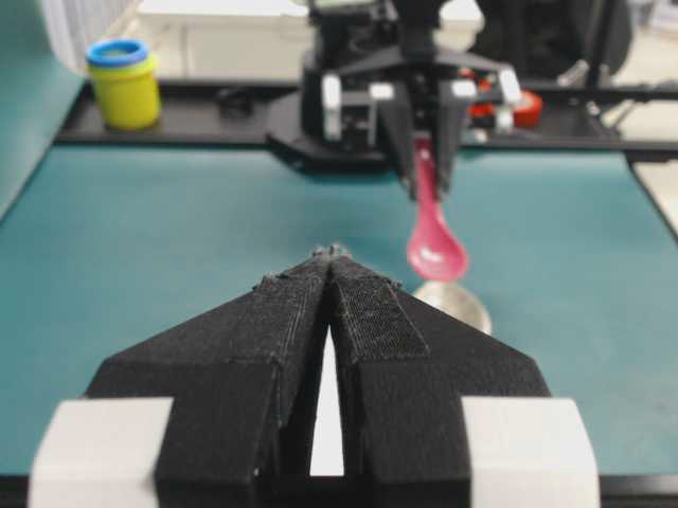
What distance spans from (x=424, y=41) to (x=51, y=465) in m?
0.431

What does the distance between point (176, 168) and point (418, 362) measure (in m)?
0.625

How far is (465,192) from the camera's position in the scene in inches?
25.71

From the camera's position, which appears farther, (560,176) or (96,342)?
(560,176)

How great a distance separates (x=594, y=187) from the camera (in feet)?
2.188

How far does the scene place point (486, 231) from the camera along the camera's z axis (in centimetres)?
60.2

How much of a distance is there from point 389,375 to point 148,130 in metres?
0.701

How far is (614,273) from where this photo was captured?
0.557 meters

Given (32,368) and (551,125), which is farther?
(551,125)

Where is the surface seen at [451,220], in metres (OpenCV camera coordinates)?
(0.114, -0.027, 0.616)

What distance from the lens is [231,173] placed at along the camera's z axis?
66.5cm

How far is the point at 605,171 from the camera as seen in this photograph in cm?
69.3

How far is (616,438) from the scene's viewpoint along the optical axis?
16.68 inches

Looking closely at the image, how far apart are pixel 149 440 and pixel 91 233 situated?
54.8cm

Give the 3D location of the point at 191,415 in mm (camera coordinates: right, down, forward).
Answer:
(-12, 15, 60)

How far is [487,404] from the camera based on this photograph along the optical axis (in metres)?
0.062

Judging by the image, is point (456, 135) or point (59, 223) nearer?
point (456, 135)
